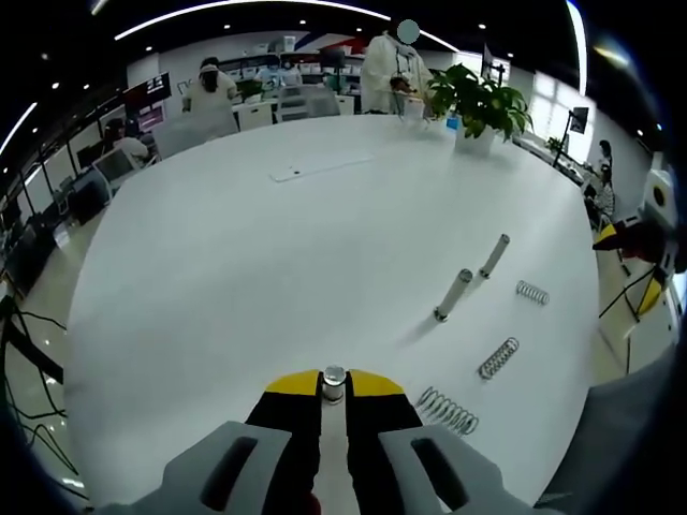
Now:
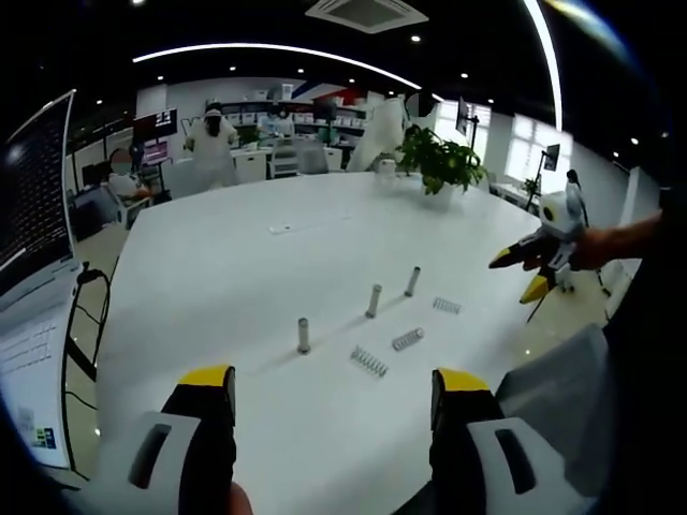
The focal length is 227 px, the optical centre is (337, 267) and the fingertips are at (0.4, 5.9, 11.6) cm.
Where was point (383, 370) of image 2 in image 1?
[467, 424]
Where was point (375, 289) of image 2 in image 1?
[460, 277]
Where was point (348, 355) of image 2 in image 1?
[416, 399]
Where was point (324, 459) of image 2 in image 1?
out of view
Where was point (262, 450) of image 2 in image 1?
out of view
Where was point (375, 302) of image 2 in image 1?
[455, 296]
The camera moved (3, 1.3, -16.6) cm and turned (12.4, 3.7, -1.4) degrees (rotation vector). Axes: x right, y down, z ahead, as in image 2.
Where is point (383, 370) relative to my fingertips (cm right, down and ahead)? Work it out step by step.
Same point in image 1: (467, 424)
Lens distortion: too large to triangulate
Estimated depth ≈ 26.9 cm
Right of the camera ≈ 5.9 cm
Down from the camera ≈ 13.4 cm
Offset = (right, down, depth) - fingertips = (5.9, 13.4, 26.9) - (0.4, 5.9, 11.6) = (5.5, 7.5, 15.3) cm
Between the fingers? no
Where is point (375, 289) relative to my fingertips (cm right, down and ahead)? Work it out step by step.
Same point in image 1: (460, 277)
Lens distortion: too large to triangulate
Estimated depth ≈ 31.9 cm
Right of the camera = (x - centre x) · depth / focal length = (375 - 337) · 31.9 / 227 = 5.3 cm
Down from the camera = (y - centre y) · depth / focal length = (289 - 267) · 31.9 / 227 = 3.1 cm
Offset = (right, down, depth) - fingertips = (5.3, 3.1, 31.9) - (0.4, 5.9, 11.6) = (4.9, -2.8, 20.3) cm
Between the fingers? no
